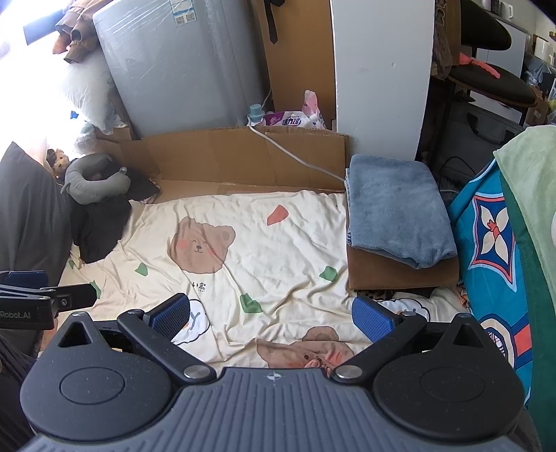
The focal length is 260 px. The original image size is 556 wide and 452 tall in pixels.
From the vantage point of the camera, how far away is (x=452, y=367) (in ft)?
0.177

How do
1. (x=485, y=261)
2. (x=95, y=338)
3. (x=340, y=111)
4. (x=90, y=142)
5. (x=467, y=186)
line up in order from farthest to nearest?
1. (x=90, y=142)
2. (x=340, y=111)
3. (x=467, y=186)
4. (x=485, y=261)
5. (x=95, y=338)

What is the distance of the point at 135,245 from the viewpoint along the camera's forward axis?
794 mm

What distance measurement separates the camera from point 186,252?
0.753m

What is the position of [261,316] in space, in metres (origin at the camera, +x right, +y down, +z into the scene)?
(-0.041, 0.190, 0.599)

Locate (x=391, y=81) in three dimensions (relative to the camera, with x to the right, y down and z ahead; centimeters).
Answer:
(28.6, -39.1, 53.0)

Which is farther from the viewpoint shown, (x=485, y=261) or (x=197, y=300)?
(x=197, y=300)

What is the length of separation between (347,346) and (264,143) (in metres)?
0.619

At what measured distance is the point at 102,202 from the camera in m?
0.809

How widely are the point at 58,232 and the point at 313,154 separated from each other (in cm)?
98.7

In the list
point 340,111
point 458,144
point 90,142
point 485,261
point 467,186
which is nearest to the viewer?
point 485,261

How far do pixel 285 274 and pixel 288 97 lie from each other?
741 millimetres

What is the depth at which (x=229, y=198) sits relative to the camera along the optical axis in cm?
88.0

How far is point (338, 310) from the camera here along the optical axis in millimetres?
575

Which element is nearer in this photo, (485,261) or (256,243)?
(485,261)

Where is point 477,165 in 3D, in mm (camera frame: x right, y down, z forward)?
(733, -261, 724)

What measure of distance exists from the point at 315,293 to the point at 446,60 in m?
0.749

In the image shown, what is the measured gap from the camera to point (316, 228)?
0.736 metres

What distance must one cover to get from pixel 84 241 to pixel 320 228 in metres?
0.856

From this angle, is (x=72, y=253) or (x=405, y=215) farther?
(x=72, y=253)

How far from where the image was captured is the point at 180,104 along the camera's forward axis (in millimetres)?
785

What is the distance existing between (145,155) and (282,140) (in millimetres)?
621

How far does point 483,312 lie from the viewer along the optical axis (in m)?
0.415
